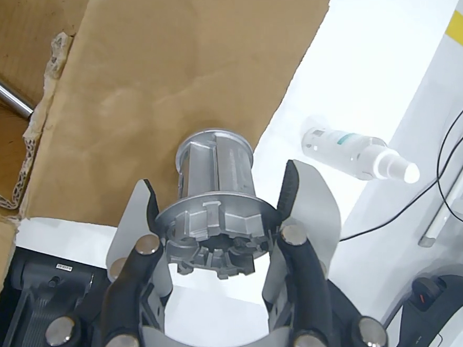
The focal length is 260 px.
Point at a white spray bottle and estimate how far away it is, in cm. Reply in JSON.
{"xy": [350, 152], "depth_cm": 23.0}
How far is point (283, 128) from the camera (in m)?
0.306
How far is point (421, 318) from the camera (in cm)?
115.9
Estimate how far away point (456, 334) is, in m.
1.013
